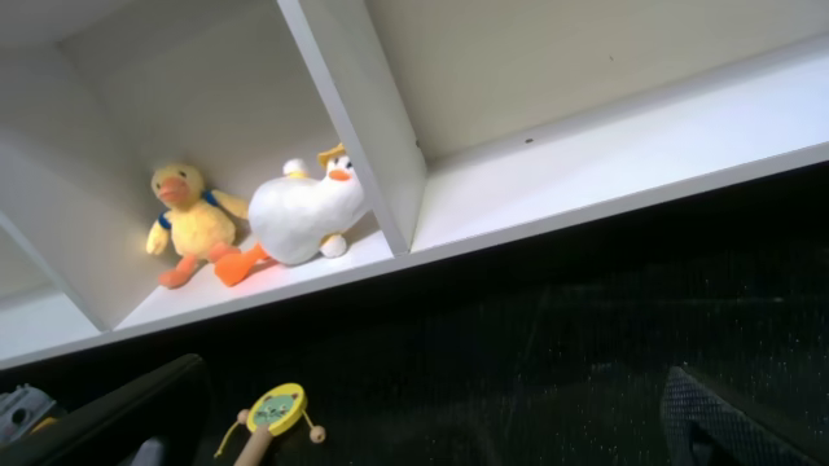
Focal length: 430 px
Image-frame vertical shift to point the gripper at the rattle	down
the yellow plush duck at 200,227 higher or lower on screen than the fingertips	higher
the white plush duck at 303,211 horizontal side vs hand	left
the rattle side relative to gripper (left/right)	left
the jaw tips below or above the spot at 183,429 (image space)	above
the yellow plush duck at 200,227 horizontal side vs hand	left
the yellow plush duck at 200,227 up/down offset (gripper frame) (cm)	down: 12.9
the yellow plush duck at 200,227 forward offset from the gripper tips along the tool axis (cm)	32.0
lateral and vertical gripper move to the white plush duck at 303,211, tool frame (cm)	left: 9.2, down: 7.1
